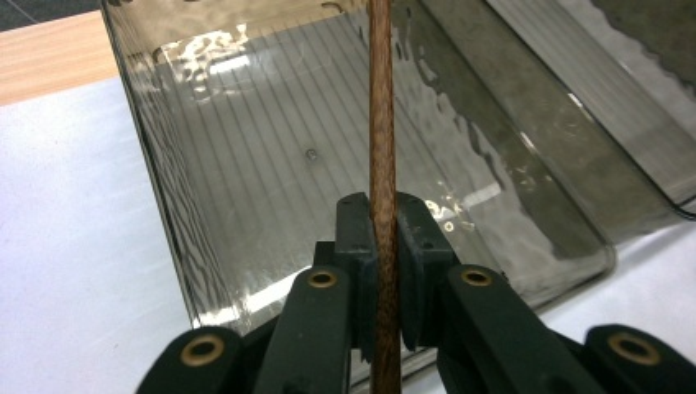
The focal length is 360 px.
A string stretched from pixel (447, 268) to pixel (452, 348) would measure 1.6 cm.
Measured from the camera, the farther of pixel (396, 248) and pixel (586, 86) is pixel (586, 86).
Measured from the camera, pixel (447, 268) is 7.7 cm away.
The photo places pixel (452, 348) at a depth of 7.2 cm.
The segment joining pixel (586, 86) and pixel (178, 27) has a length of 30.8 cm.
